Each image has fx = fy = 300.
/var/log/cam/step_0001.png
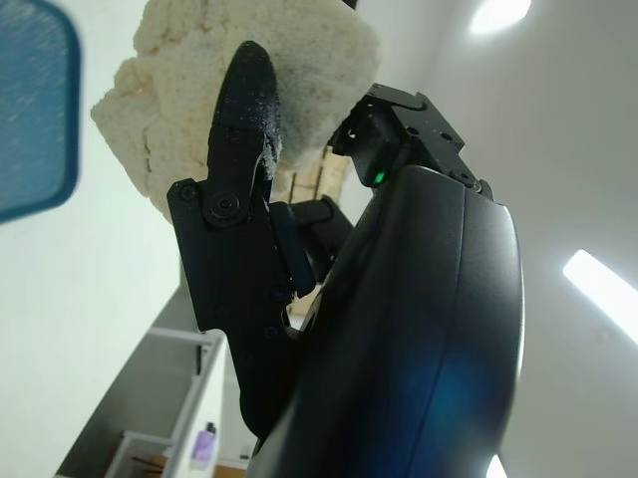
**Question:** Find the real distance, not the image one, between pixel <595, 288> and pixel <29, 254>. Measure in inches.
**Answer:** 94.0 in

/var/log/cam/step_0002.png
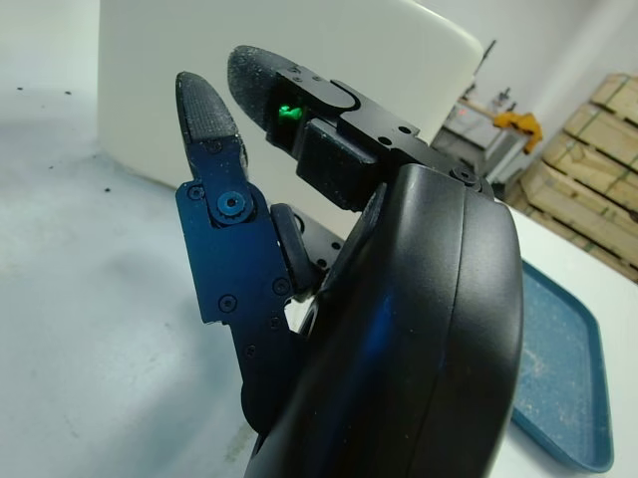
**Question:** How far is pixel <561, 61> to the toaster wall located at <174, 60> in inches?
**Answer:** 146.5 in

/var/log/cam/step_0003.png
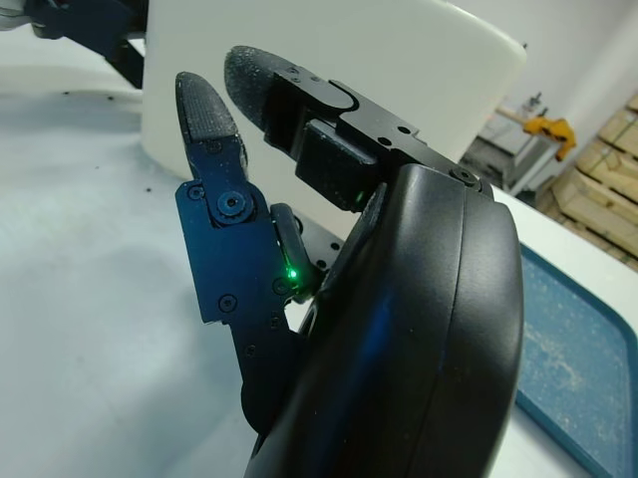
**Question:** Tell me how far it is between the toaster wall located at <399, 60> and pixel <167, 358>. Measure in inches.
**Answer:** 7.7 in

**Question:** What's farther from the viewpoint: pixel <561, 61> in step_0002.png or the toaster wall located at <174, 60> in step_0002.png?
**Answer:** pixel <561, 61> in step_0002.png

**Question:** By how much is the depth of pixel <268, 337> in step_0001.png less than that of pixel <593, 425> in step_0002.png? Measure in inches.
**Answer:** 5.1 in

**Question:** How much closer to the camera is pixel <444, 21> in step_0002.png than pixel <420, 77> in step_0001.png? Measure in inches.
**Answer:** 138.1 in

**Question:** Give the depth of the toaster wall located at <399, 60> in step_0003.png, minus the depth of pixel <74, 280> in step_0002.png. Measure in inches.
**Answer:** 0.9 in

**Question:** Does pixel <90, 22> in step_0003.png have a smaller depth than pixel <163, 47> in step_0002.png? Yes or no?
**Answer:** no

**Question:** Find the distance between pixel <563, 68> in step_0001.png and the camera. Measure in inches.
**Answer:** 90.3 in

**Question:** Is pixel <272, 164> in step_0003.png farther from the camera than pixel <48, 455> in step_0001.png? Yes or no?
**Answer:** no

